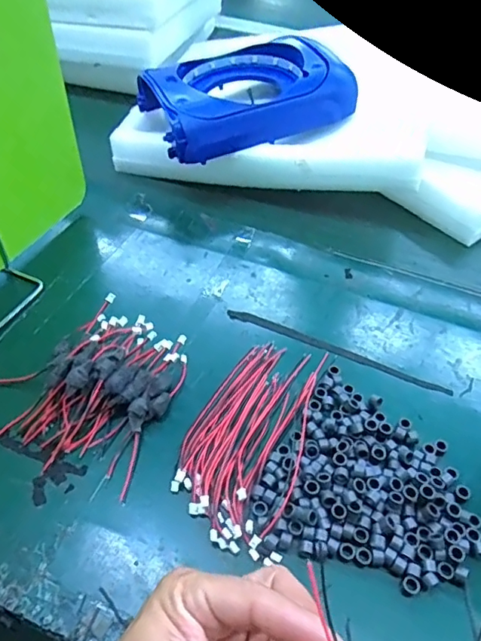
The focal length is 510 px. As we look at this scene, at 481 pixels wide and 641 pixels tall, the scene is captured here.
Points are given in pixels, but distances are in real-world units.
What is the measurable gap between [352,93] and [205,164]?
178 millimetres

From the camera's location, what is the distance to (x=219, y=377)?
41.9cm

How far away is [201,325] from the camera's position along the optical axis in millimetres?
458

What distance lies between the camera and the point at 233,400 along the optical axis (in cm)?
40.5

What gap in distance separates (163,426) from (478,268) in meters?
0.359

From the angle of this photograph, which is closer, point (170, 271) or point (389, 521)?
point (389, 521)

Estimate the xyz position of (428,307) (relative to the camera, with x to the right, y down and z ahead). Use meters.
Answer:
(0.177, -0.012, 0.484)

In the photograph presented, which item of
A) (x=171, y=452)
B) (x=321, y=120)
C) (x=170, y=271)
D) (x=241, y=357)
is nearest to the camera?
(x=171, y=452)

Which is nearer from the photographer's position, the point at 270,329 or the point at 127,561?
the point at 127,561

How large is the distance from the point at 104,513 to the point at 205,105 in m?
0.398

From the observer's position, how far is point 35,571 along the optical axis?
0.318 meters

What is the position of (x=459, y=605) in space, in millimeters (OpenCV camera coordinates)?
(135, 175, 316)

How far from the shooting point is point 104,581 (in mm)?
315

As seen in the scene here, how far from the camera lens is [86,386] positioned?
0.375m

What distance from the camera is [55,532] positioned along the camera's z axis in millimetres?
334

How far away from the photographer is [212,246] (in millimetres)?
525

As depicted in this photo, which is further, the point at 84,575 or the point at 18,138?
the point at 18,138

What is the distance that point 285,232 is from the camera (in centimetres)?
54.6

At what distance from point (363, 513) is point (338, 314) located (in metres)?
0.188

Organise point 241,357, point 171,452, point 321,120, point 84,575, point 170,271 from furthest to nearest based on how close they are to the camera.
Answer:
point 321,120 > point 170,271 > point 241,357 > point 171,452 > point 84,575

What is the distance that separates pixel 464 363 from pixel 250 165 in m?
0.293

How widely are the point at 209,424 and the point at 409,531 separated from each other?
0.513ft

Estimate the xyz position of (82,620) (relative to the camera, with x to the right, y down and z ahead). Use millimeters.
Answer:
(-93, 177, 303)
